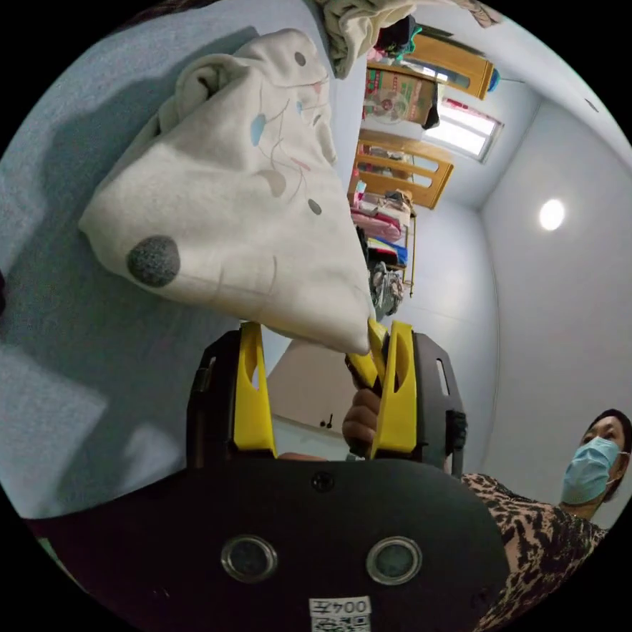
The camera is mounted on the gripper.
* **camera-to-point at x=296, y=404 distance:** 2.49 metres.
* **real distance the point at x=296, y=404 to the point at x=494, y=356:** 3.08 metres.
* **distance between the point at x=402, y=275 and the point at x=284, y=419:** 2.49 metres.
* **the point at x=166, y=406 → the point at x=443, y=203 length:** 4.55 metres.
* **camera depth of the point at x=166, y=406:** 0.14 metres.
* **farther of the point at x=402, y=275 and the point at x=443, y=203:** The point at x=443, y=203.
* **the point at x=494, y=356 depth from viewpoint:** 2.35 metres.
